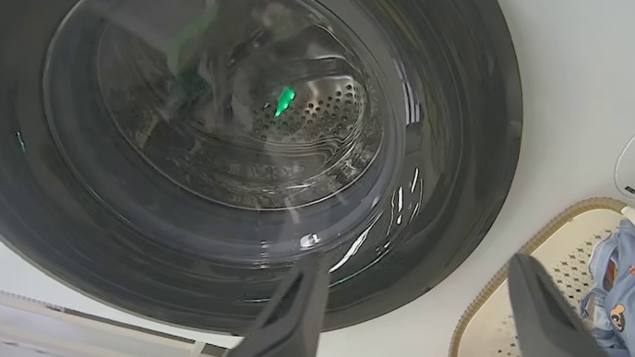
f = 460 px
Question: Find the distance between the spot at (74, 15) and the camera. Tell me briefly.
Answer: 367 millimeters or so.

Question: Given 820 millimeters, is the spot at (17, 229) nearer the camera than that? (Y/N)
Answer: Y.

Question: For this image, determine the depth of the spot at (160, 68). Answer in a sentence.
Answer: The depth is 425 millimeters.

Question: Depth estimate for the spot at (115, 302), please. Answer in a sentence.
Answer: It's 503 millimeters away.

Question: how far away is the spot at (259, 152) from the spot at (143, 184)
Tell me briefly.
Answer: About 114 millimeters.

